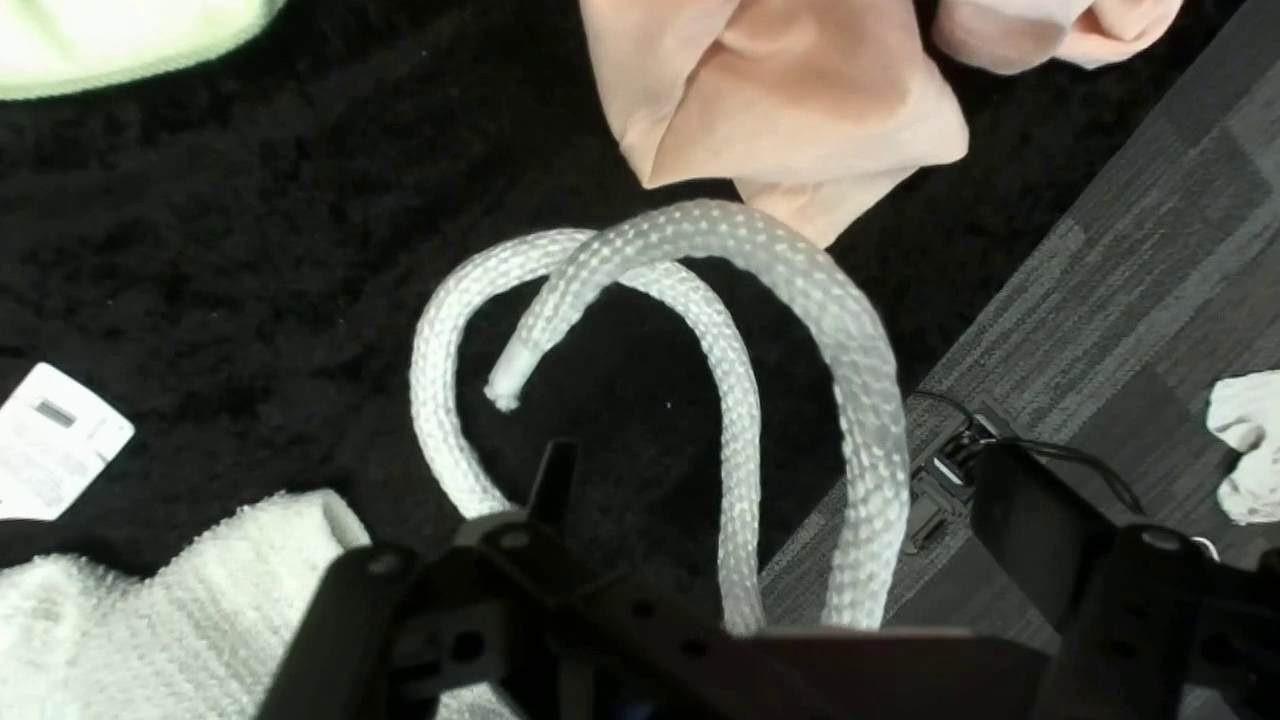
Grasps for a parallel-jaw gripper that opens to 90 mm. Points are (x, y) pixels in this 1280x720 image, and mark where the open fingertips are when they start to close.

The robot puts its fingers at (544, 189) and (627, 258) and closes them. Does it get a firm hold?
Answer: No

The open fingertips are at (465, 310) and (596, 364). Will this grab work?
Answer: Yes

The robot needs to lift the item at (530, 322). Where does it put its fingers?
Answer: [[450, 276], [612, 380]]

